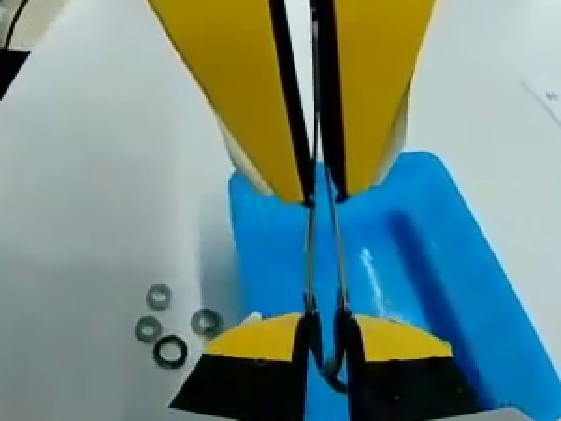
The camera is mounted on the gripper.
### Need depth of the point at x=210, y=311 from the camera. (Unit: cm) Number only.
21.1

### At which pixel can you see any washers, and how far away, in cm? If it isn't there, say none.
x=171, y=354, 19.5cm

